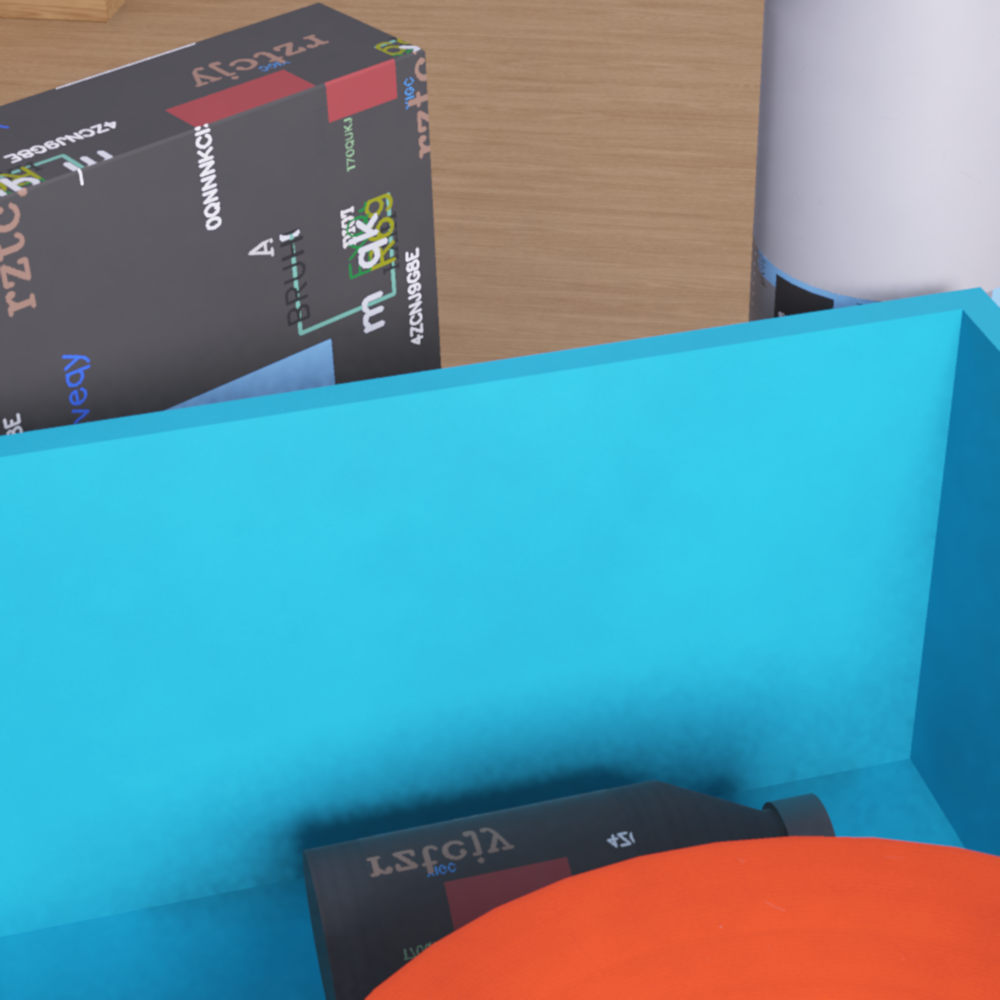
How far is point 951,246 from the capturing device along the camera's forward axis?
0.59 metres

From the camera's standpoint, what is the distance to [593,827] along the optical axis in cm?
55.6

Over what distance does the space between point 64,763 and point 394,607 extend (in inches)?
4.08

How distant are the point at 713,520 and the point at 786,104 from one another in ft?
0.40

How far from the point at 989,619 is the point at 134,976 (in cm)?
26.8

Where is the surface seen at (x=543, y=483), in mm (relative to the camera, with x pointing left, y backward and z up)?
(-12, -567, 5)

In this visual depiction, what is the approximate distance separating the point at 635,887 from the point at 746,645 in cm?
16.0

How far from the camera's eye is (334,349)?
676 millimetres

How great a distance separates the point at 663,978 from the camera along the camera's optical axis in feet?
1.49

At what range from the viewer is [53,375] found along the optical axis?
0.61m

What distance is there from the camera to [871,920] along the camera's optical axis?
460 mm

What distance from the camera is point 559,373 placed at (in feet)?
1.80

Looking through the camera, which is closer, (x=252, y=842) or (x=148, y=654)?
(x=148, y=654)

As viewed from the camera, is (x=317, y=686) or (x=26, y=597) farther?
(x=317, y=686)

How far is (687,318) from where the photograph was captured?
224.3 cm

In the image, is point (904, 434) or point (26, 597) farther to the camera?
point (904, 434)

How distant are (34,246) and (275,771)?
167 mm

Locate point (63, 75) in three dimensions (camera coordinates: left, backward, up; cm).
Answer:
(60.4, -283.6, 58.7)

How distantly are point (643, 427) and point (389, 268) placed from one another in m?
0.15

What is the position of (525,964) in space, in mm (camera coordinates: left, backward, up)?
(-6, -455, -103)

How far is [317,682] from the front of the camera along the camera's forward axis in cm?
58.7
